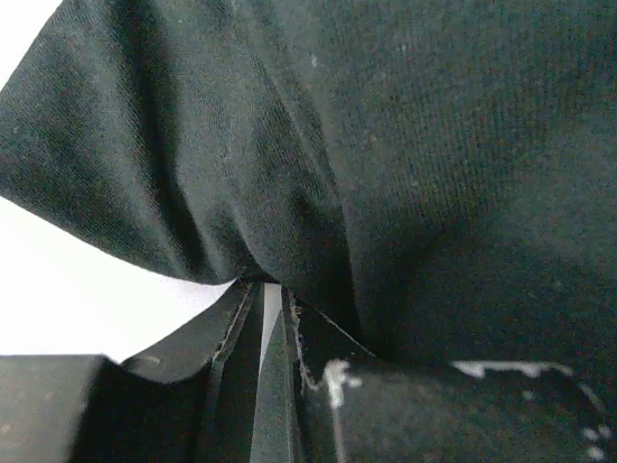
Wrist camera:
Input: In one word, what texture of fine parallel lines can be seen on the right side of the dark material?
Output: Ribbed
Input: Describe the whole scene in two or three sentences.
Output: A dark, folded piece of fabric fills most of the view, seen from very close up. Dark gripper fingers with pale, worn-looking marks reach in from the bottom edge and meet the fabric. The background is a plain, bright white.
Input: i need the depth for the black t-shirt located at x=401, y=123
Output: Around 8.4 cm.
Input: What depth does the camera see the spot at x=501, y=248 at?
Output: Around 8.7 cm.
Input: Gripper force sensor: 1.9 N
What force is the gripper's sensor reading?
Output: The gripper's force sensor reads 1.9 N.
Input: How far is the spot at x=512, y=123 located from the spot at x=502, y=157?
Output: Around 0.6 cm.
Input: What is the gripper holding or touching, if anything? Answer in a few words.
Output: A dark piece of fabric
